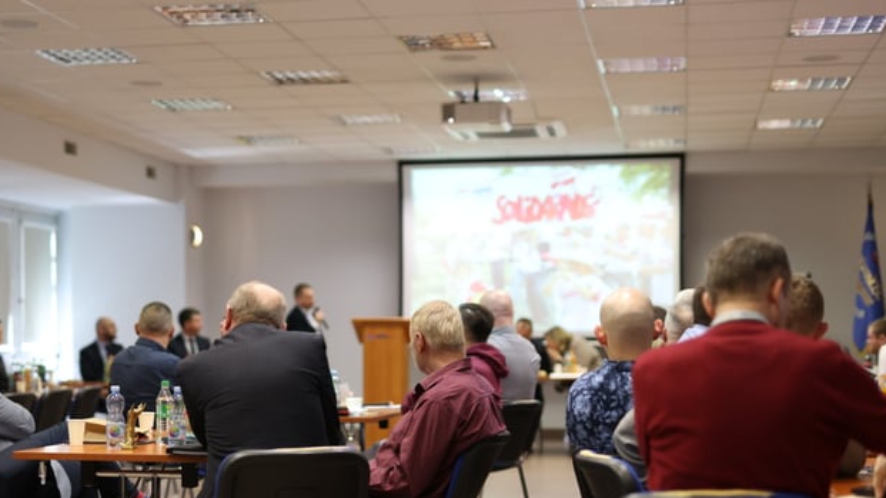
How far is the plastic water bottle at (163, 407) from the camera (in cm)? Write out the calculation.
Edges: (165, 378), (160, 442)
Real span ~ 25.0 cm
Span in pixels = sqrt((165 - 160)**2 + (442 - 378)**2) = 64 px
Focal length ~ 1350 px
Depth = focal length * real span / span in pixels = 1350 * 25.0 / 64 = 527.3 cm
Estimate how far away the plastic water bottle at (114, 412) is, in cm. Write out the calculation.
Edges: (114, 384), (116, 447)
Real span ~ 23.5 cm
Span in pixels = sqrt((116 - 114)**2 + (447 - 384)**2) = 63 px
Depth = focal length * real span / span in pixels = 1350 * 23.5 / 63 = 503.6 cm
